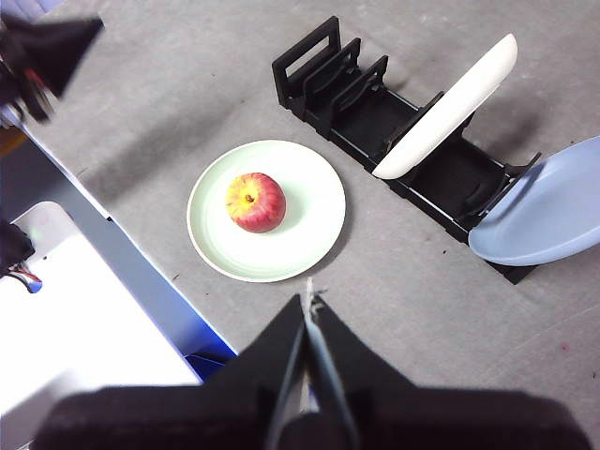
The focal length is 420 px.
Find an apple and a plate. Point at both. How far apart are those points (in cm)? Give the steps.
Apple: pixel (255, 199), depth ≈ 48.7 cm
Plate: pixel (276, 255), depth ≈ 51.8 cm
Gap in the image plane ≈ 7.1 cm
Depth gap = 51.8 - 48.7 = 3.1 cm
Total distance = √(gap in the image plane² + depth gap²) = √(7.1² + 3.1²) = 7.7 cm
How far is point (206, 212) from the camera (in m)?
0.543
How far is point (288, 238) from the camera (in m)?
0.528
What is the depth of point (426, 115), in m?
0.386
